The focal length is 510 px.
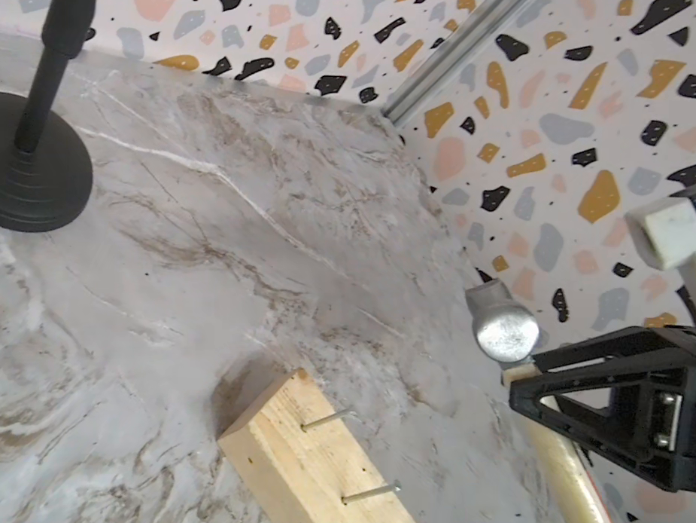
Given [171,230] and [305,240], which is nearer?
[171,230]

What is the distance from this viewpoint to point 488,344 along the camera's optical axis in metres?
0.31

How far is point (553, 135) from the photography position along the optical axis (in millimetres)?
799

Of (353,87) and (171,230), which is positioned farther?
(353,87)

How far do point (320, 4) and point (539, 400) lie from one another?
49.5 centimetres

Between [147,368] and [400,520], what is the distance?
0.21m

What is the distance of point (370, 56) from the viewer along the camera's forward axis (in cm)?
76.5

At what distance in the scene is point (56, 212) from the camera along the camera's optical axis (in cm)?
32.2

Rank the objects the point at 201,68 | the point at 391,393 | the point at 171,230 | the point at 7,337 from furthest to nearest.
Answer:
the point at 201,68 > the point at 391,393 > the point at 171,230 > the point at 7,337

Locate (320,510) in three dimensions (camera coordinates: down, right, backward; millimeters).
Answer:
(153, -20, -336)

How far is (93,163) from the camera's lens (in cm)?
38.3

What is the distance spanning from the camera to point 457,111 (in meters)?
0.86

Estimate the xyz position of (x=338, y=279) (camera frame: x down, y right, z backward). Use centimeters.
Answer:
(1.9, -1.4, -54.4)

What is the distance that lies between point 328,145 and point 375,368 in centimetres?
28.7

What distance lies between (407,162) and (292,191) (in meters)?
0.29

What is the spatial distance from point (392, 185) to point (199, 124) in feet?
1.02

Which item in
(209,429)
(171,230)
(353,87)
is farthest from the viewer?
(353,87)

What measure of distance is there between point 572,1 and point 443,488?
0.61m

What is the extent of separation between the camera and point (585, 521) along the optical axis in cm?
33.6

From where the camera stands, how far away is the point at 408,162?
809 millimetres

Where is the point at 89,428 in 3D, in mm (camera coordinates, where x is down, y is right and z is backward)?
(98, -159, -284)

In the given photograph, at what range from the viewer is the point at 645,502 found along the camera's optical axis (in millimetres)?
763

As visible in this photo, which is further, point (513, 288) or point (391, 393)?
point (513, 288)
